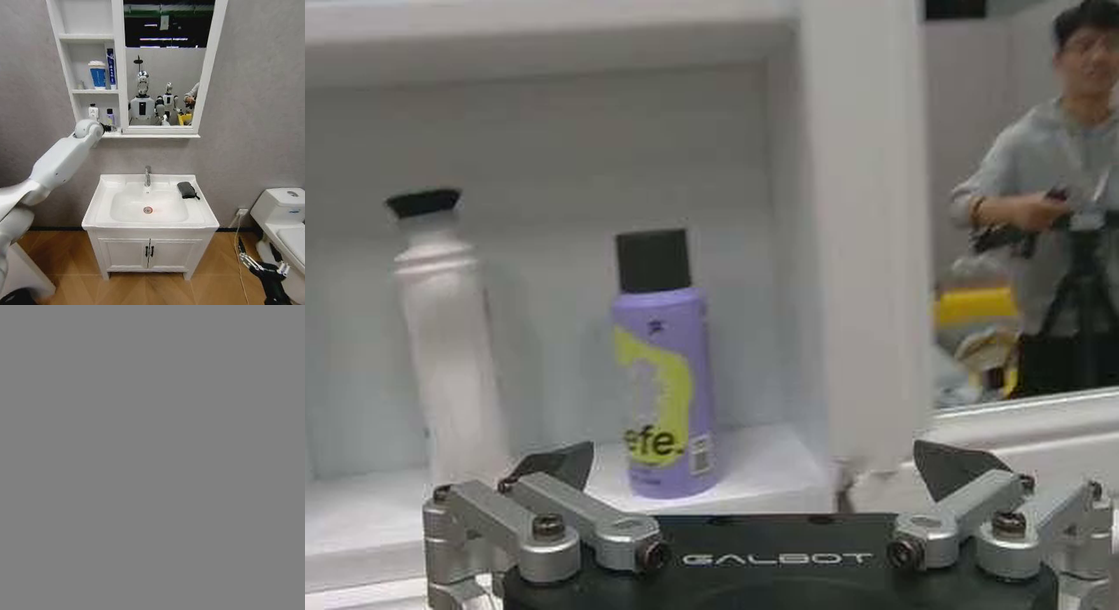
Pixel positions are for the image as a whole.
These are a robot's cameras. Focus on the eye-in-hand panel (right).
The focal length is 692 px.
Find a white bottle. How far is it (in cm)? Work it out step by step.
Location: (445, 331)
Edges: (411, 346), (488, 331)
Size in pixels = sqrt((488 - 411)^2 + (346 - 331)^2) = 78 px
Real size: about 3.4 cm
Depth = focal length * real size / size in pixels = 692 * 3.4 / 78 = 30.2 cm
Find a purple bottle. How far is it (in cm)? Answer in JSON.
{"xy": [663, 364], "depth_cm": 30.7}
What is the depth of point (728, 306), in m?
0.393
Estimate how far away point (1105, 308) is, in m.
1.539
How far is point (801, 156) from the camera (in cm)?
30.1
